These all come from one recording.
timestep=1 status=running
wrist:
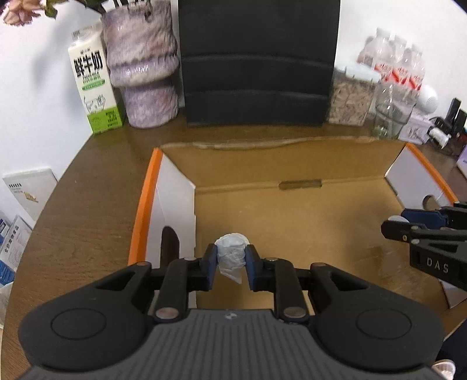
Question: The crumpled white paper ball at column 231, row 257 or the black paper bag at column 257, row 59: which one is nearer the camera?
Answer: The crumpled white paper ball

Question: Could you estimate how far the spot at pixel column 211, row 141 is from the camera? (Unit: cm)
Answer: 34.8 centimeters

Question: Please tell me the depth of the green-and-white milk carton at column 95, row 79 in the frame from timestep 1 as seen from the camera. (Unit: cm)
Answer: 31.0 centimeters

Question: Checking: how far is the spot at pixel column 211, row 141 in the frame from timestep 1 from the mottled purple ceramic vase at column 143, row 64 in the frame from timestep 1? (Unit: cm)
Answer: 17.6 centimeters

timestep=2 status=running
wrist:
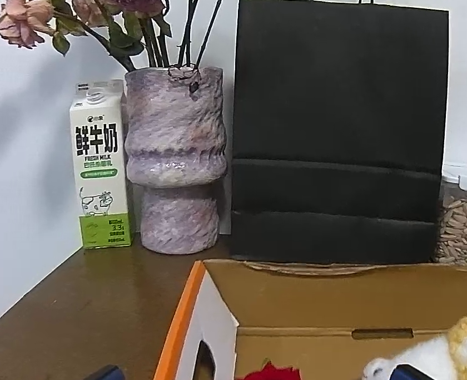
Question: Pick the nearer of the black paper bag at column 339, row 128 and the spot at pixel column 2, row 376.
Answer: The spot at pixel column 2, row 376

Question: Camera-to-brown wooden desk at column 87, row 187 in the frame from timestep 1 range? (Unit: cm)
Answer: 27.8 centimeters

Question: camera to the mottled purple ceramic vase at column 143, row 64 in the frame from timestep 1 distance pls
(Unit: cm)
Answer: 28.4 centimeters

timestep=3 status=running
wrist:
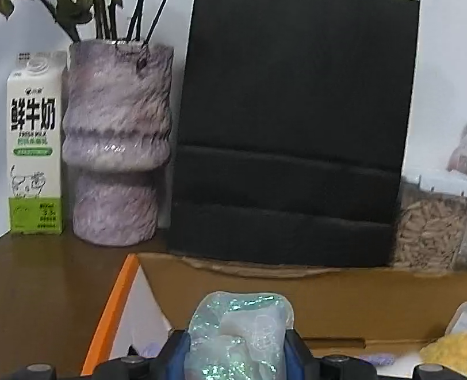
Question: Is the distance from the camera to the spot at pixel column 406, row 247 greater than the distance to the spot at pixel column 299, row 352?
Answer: Yep

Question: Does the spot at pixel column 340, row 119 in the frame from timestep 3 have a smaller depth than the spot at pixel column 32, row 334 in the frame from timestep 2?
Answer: Nope

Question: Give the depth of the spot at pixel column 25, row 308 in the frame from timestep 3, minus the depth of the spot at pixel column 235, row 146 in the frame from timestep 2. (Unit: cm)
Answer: -15.2 centimeters

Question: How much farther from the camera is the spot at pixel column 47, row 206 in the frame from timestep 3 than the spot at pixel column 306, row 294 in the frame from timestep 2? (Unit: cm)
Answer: 17.3 centimeters

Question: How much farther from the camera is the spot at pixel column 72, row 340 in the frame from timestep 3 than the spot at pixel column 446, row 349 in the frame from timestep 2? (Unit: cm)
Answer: 10.1 centimeters

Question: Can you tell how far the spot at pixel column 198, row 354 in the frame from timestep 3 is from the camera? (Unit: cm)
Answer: 13.2 centimeters

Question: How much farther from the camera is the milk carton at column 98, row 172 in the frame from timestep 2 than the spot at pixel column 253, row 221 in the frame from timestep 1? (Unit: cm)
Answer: 31.3 centimeters

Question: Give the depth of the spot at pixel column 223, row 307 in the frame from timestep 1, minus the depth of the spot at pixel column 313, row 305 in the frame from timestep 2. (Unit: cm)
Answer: -16.7 centimeters

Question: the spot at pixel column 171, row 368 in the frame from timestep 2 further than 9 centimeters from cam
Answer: Yep

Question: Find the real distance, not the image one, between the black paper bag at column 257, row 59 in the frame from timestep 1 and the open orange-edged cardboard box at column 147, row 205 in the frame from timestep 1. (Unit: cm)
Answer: 28.3 centimeters

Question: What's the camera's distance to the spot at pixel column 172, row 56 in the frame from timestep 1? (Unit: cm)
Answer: 31.2 centimeters

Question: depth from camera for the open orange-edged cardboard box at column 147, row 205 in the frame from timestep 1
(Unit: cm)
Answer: 15.8 centimeters

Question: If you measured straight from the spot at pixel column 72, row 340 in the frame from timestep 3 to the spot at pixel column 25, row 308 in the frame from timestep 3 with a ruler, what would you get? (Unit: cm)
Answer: 7.2 centimeters

